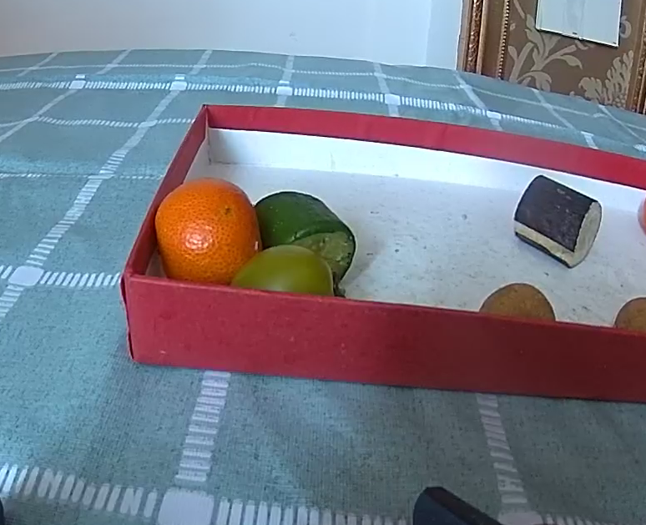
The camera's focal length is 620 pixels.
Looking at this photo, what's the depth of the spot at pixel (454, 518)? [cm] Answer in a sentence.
Relative to the camera, the spot at pixel (454, 518) sits at a depth of 11.7 cm.
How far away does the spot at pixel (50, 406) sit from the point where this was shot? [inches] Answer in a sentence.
Along the camera's viewing axis, the spot at pixel (50, 406) is 6.8 in out.
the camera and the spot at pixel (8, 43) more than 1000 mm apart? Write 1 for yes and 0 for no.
0
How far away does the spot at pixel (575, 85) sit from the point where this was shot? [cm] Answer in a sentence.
The camera sees the spot at pixel (575, 85) at a depth of 94.5 cm.
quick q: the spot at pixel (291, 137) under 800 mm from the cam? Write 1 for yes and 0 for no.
1
